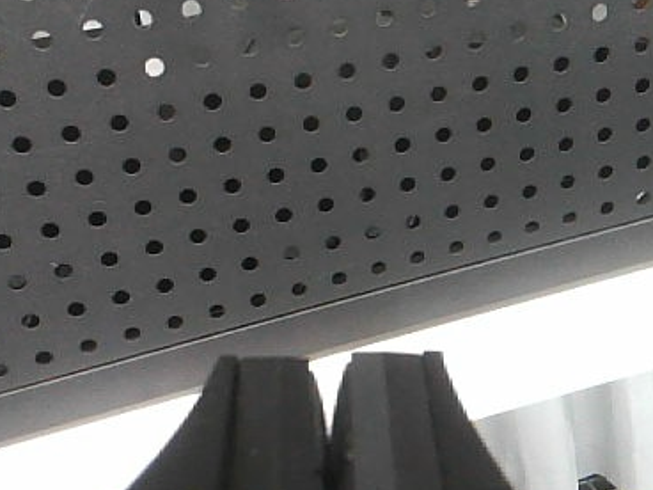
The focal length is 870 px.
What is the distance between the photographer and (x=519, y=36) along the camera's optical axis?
0.31 m

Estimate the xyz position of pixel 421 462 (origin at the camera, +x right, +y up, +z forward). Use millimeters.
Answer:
(10, -22, 89)

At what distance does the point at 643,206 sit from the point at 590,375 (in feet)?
0.23

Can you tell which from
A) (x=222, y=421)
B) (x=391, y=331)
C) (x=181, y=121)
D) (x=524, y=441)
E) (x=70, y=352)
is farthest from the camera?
(x=524, y=441)

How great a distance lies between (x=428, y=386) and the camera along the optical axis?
10.5cm

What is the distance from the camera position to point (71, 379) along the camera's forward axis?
1.077 feet

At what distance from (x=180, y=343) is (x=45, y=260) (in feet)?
0.20

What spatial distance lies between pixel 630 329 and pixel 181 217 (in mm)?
184

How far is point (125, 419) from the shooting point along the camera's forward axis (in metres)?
0.34

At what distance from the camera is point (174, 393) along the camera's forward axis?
34.2 centimetres

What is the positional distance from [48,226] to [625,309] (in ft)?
0.74

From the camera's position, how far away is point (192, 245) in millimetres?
317

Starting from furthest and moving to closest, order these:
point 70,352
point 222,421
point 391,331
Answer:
point 391,331 > point 70,352 > point 222,421

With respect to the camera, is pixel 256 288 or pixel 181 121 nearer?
pixel 181 121

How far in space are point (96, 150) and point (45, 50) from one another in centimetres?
3.7

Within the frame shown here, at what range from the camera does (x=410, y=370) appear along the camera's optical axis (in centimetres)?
10.8

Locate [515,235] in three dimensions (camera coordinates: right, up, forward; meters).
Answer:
(0.074, 0.004, 0.345)

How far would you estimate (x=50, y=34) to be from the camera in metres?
0.28

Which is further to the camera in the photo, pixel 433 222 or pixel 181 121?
pixel 433 222

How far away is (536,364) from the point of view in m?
0.35

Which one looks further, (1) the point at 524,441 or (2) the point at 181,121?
(1) the point at 524,441

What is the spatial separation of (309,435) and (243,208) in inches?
8.84

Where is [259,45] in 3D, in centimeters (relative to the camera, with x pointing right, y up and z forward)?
(-2.2, 6.7, 29.2)
